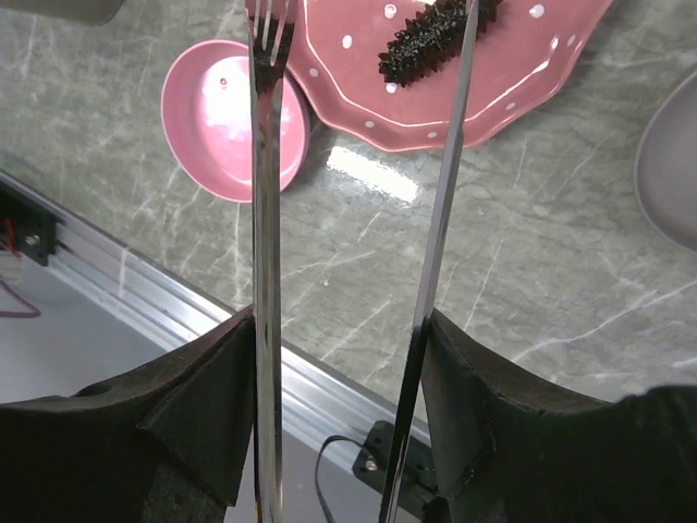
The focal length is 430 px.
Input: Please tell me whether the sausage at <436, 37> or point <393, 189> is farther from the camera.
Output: point <393, 189>
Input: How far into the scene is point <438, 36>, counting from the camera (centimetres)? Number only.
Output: 23.1
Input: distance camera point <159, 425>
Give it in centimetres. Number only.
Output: 6.9
